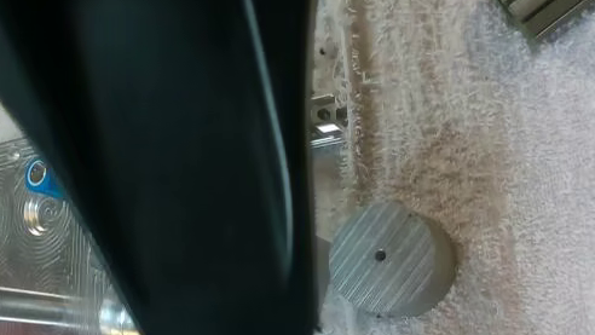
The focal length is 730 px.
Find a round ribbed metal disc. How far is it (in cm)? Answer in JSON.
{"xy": [392, 259], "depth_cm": 32.2}
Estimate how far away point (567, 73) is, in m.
0.32
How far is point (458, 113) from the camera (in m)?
0.34
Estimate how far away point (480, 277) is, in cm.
32.6
